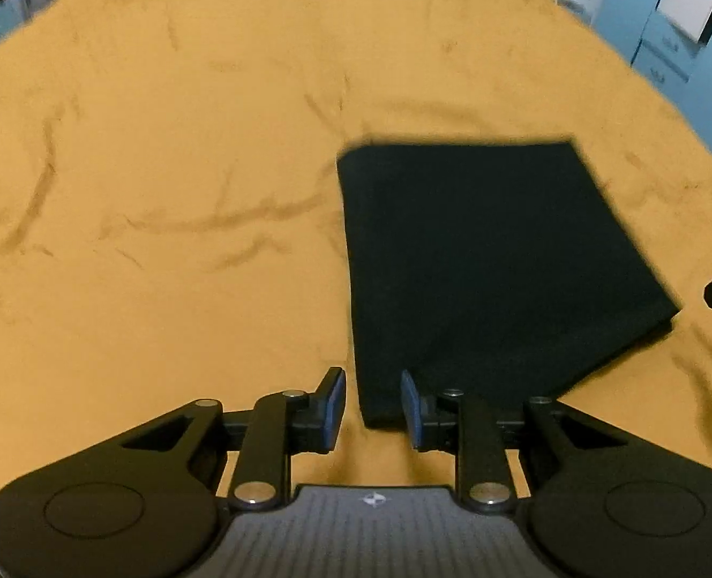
What's the depth of the mustard-yellow bed cover near 157,165 in this frame?
0.334 metres.
Tell me the distance from the camera to pixel 383,137.
0.368 metres.
Need the farther of pixel 407,362 and the pants near 485,266 from the camera.
The pants near 485,266.
distance camera pixel 54,98
0.394 metres.
depth of pixel 429,496
0.063 metres.
What's the distance from my viewpoint to pixel 667,48?
1.123 metres.
